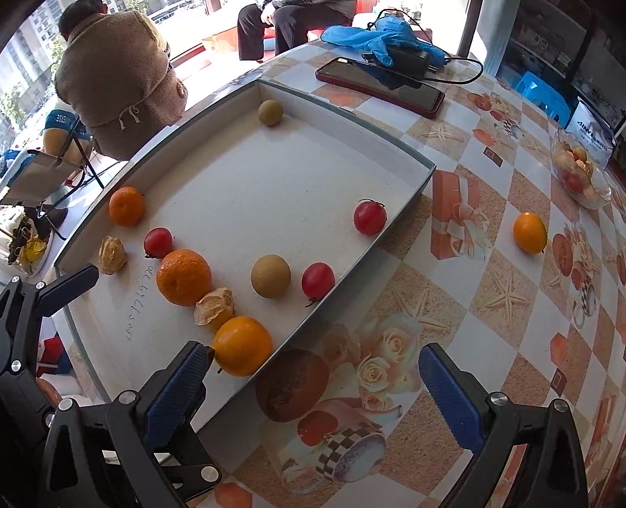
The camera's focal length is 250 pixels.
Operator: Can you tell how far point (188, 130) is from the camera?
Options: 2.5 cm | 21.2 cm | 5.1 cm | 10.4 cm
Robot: 21.2 cm
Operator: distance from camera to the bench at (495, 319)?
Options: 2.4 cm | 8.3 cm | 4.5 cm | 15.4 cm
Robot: 15.4 cm
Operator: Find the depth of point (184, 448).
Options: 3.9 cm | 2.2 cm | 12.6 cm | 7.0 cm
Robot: 7.0 cm
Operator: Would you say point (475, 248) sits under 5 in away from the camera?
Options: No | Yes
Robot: No
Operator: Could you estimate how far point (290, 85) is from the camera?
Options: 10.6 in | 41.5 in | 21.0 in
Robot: 10.6 in
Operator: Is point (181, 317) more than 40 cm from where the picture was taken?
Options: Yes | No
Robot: No
